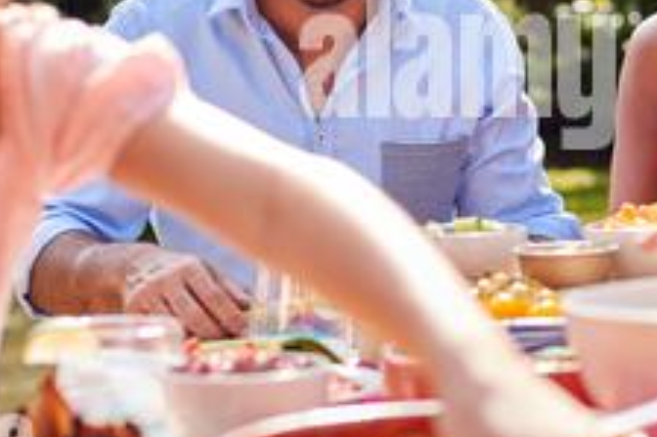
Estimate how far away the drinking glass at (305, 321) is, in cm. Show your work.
Edge pixels: (251, 310), (360, 341)
True size ≈ 7.8 cm
Size in the image = √((360 - 251)² + (341 - 310)²) = 113 px
Focal length ≈ 2600 px
Depth = focal length · true size / size in the image = 2600 · 7.8 / 113 = 179.5 cm
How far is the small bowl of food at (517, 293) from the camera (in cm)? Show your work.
Edge pixels: (477, 298), (557, 293)
True size ≈ 5.3 cm
Size in the image = √((557 - 477)² + (298 - 293)²) = 80 px
Depth = focal length · true size / size in the image = 2600 · 5.3 / 80 = 172.2 cm
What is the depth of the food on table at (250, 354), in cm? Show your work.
Edge pixels: (173, 365), (327, 360)
True size ≈ 9.0 cm
Size in the image = √((327 - 173)² + (365 - 360)²) = 154 px
Depth = focal length · true size / size in the image = 2600 · 9.0 / 154 = 151.9 cm
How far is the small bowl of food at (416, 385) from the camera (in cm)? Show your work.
Edge pixels: (381, 370), (583, 377)
True size ≈ 12.1 cm
Size in the image = √((583 - 381)² + (377 - 370)²) = 202 px
Depth = focal length · true size / size in the image = 2600 · 12.1 / 202 = 155.7 cm
